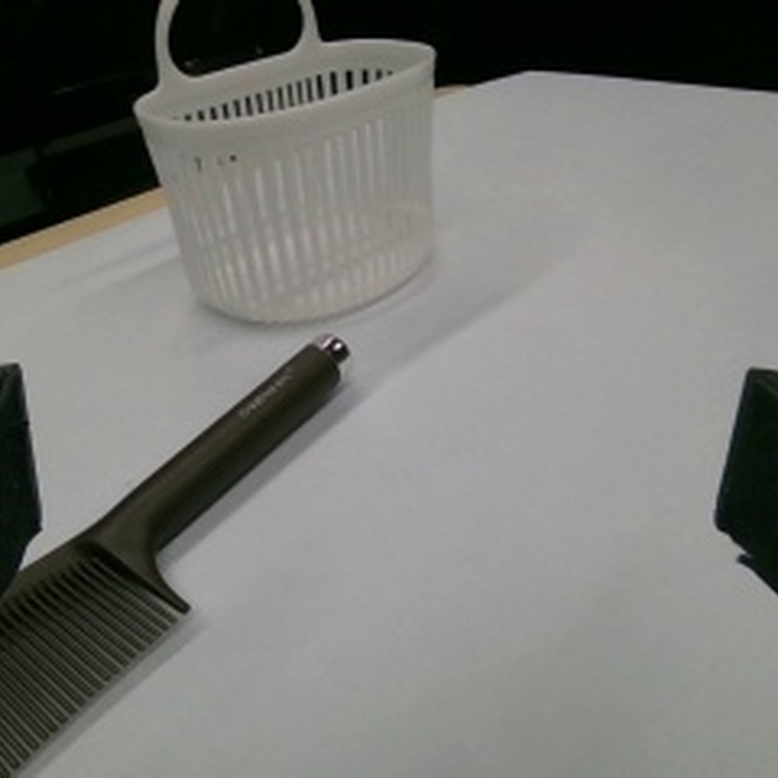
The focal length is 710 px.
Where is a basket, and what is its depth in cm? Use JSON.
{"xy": [286, 137], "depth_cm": 26.0}
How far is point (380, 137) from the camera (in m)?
0.282
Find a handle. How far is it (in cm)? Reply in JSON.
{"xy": [173, 76], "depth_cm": 31.0}
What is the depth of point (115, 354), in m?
0.316
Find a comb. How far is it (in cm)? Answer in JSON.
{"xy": [85, 611], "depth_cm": 19.1}
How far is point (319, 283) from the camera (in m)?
0.303
